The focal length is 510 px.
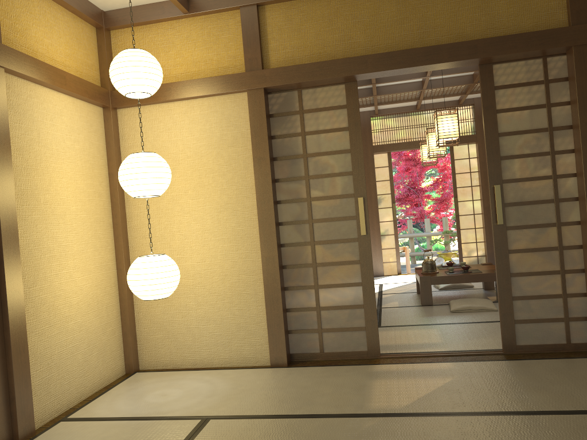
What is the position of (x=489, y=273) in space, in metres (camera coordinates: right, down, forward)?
(2.28, 0.62, 5.90)

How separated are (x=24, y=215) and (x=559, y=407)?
3.37 m

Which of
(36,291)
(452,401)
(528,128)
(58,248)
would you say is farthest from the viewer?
(528,128)

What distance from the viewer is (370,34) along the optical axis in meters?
3.94

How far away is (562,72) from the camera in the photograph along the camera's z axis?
382 centimetres

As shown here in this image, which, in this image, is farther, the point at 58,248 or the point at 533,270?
the point at 533,270

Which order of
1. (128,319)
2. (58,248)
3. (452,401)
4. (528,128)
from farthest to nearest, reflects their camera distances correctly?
1. (128,319)
2. (528,128)
3. (58,248)
4. (452,401)

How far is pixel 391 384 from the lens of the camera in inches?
134

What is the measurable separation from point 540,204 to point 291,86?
6.99 ft

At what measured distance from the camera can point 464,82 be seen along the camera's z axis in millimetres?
7386

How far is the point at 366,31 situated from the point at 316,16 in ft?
1.36

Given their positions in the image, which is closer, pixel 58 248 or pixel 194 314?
pixel 58 248

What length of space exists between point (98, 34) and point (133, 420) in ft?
10.1

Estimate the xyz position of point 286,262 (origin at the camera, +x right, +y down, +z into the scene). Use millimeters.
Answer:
(-55, 354, 4219)

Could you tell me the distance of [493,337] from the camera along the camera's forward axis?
435 centimetres

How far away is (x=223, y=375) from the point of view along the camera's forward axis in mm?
3926

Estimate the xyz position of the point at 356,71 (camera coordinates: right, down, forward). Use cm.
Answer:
(49, -114, 389)

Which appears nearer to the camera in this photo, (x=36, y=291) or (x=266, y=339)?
(x=36, y=291)

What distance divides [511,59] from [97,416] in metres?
3.86

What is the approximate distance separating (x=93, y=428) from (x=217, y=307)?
4.51 ft

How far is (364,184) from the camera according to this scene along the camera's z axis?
408cm

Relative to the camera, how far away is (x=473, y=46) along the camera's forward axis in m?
3.74

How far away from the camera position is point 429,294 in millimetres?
6030
